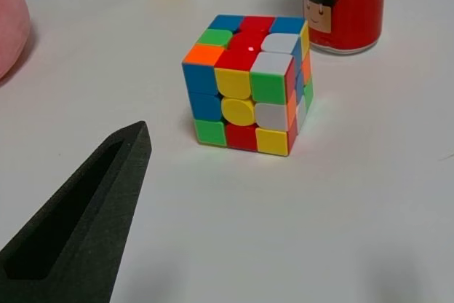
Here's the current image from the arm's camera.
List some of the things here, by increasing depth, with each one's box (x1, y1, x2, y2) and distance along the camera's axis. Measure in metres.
colorful rubik's cube: [182, 15, 314, 156]; 0.236 m
blue object: [183, 63, 218, 95]; 0.245 m
blue object: [188, 93, 222, 122]; 0.258 m
blue object: [269, 17, 305, 34]; 0.260 m
blue object: [209, 15, 244, 34]; 0.266 m

